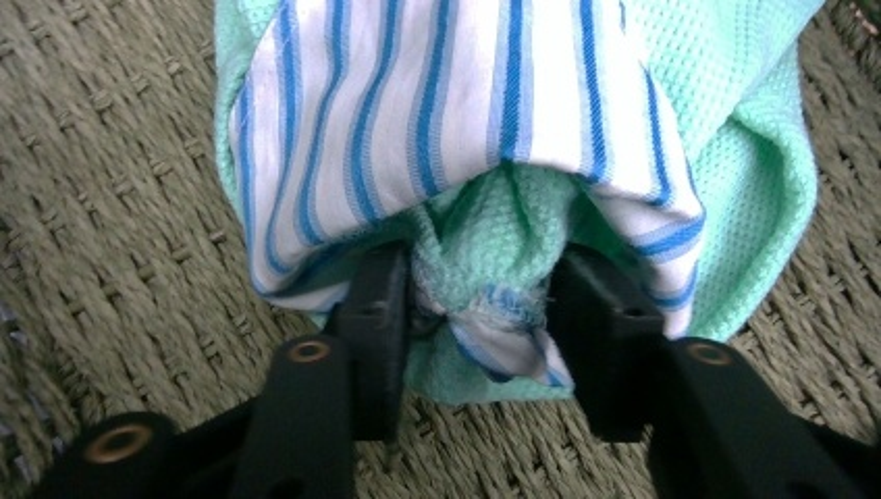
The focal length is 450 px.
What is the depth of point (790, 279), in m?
0.137
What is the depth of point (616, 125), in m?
0.073
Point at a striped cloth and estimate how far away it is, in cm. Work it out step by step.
Position in the image: (447, 107)
Edges: (230, 139), (688, 171)
Size in the image = sqrt((688 - 230)**2 + (171 - 139)**2) = 459 px
Physical size ~ 8.9 cm
Depth = focal length * physical size / size in the image = 450 * 8.9 / 459 = 8.7 cm
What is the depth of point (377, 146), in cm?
7.9
